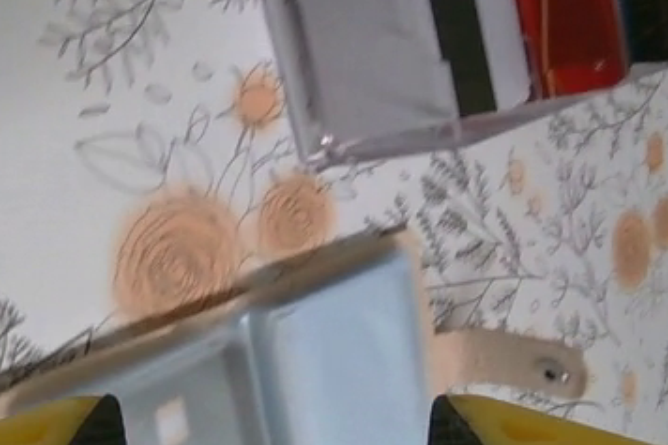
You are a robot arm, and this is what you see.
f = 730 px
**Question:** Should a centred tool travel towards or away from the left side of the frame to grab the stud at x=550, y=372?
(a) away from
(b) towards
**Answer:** a

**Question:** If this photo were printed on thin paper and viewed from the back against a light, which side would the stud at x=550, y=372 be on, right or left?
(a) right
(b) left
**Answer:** b

